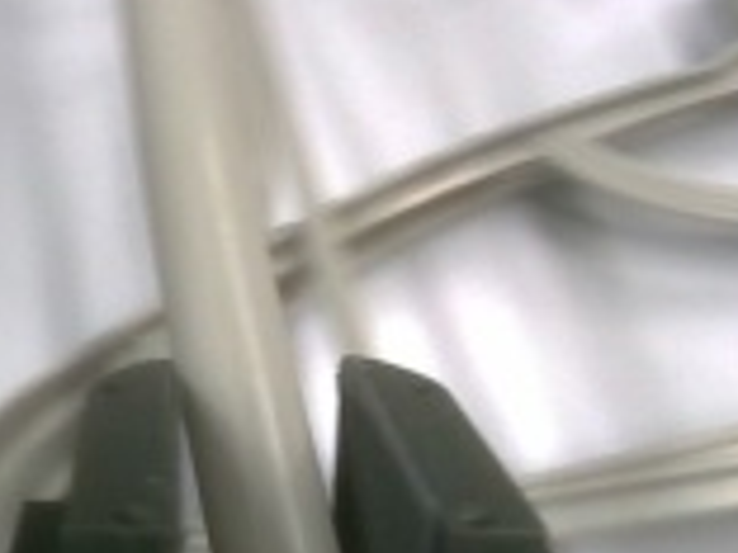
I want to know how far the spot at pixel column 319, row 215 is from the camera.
0.254 metres
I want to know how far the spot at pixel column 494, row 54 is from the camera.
0.297 metres
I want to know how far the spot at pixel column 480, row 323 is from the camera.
0.256 metres
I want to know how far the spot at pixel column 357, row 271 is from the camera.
0.261 metres
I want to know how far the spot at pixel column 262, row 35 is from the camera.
0.306 metres
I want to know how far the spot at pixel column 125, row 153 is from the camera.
0.288 metres
